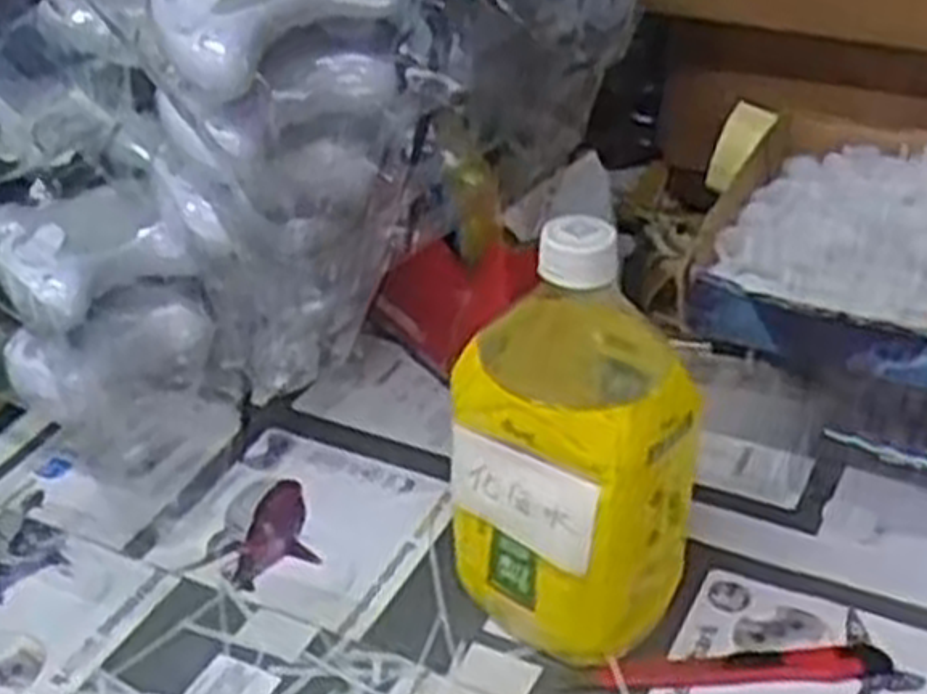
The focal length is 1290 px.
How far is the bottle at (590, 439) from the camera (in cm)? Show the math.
Opposite edges: (576, 214), (576, 664)
Physical span ≈ 19.4 cm
Span in pixels = 664 − 214 = 450 px
Distance from the camera = focal length × physical span ÷ span in pixels = 1290 × 19.4 ÷ 450 = 55.6 cm
